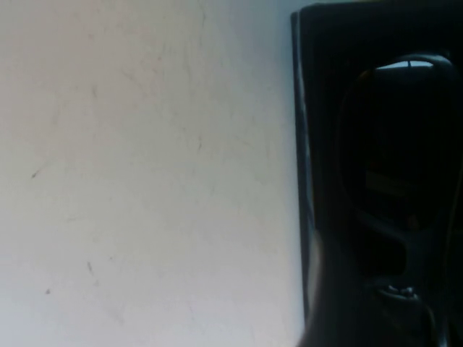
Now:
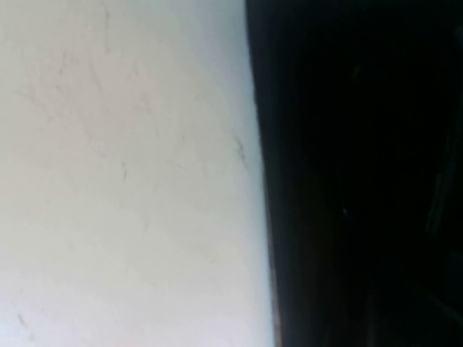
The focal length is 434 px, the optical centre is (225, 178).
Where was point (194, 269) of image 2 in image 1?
[248, 232]
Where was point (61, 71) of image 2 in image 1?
[160, 55]
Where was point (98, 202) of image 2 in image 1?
[174, 167]
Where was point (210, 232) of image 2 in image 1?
[266, 201]
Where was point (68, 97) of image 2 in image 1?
[163, 77]
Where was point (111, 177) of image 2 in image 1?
[189, 147]
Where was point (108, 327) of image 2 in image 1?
[166, 278]
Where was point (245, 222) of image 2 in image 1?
[297, 194]
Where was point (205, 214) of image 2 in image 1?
[264, 185]
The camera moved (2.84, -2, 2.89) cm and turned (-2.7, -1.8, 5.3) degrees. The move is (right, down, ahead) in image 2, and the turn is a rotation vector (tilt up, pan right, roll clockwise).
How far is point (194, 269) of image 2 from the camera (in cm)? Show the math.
In image 1: (248, 232)
Lens distortion: small
Corrected for the turn = (248, 232) rotated by (2.7, 1.8, -5.3) degrees = (265, 208)
Disparity in x = 265 - 194 = 71 px
Pixels from centre = 265 - 225 = 40 px
Depth = (focal length * move right - pixels from centre * move ahead) / disparity = (434 * 2.84 - 40 * 2.89) / 71 = (1232.56 - 115.6) / 71 = 1116.96 / 71 = 15.7 cm
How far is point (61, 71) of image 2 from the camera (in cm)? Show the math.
In image 1: (160, 55)
Lens distortion: small
Corrected for the turn = (160, 55) rotated by (2.7, 1.8, -5.3) degrees = (161, 39)
Disparity in x = 161 - 61 = 100 px
Pixels from centre = 161 - 225 = -64 px
Depth = (focal length * move right - pixels from centre * move ahead) / disparity = (434 * 2.84 - (-64) * 2.89) / 100 = (1232.56 - (-184.96)) / 100 = 1417.52 / 100 = 14.2 cm
